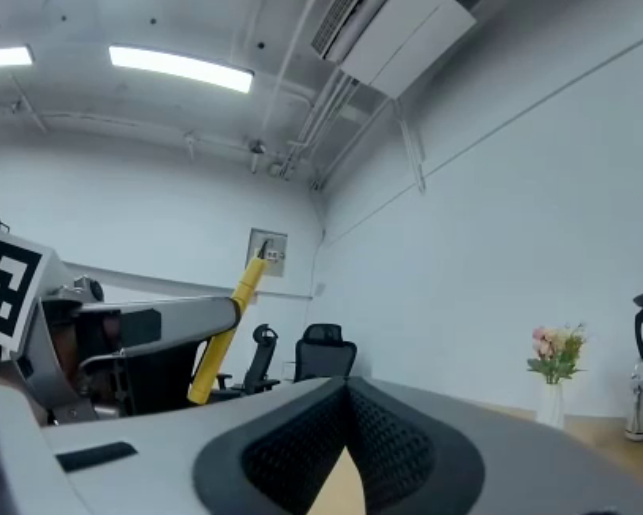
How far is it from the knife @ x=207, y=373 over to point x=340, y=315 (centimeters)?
230.0 cm
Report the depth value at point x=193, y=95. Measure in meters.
2.179 m
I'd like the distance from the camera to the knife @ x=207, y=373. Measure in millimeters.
155 mm
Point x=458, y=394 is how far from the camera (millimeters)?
1017 mm
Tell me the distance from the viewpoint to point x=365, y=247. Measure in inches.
84.0 in
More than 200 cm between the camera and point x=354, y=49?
nope
